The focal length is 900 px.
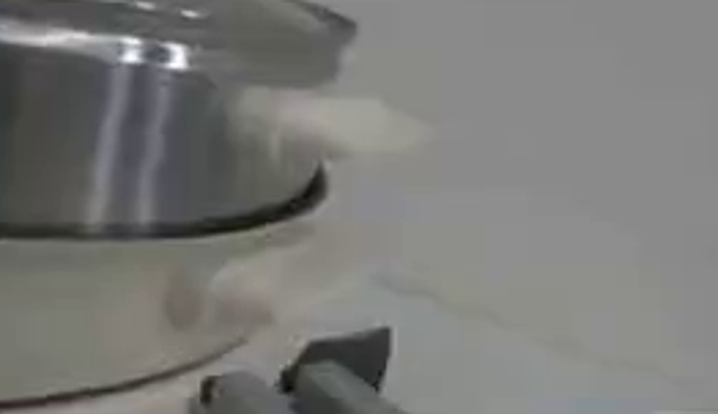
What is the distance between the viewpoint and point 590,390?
2.024 feet

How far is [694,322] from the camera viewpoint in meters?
0.652

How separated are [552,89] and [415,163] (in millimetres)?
123

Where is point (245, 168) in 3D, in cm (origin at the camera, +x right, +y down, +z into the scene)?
(-3.8, -1.4, 32.3)

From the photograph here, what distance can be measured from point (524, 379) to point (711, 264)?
16.5 cm

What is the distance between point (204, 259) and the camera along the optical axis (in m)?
0.319

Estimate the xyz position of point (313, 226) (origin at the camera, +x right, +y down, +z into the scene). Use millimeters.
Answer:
(-16, 7, 367)

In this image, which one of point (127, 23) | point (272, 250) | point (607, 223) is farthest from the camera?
point (607, 223)

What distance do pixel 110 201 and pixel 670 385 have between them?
1.607 feet

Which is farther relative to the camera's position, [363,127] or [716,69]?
[716,69]

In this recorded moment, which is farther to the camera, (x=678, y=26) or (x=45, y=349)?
(x=678, y=26)

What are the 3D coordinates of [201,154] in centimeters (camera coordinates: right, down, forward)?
(-5.0, -1.8, 30.7)

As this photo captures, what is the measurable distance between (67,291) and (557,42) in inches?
17.51

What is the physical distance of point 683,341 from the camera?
65.8 centimetres

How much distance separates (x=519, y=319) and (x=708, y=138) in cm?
20.4

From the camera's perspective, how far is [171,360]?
33.9 cm

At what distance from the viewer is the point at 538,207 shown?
677 mm

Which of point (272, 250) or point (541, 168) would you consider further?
point (541, 168)

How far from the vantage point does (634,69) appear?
62.7 cm

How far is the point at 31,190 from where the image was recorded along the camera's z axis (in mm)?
281

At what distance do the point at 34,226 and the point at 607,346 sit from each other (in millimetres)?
498

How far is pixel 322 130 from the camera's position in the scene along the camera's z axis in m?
0.311

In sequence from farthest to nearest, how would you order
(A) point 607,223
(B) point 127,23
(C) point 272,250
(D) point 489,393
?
(A) point 607,223 → (D) point 489,393 → (C) point 272,250 → (B) point 127,23
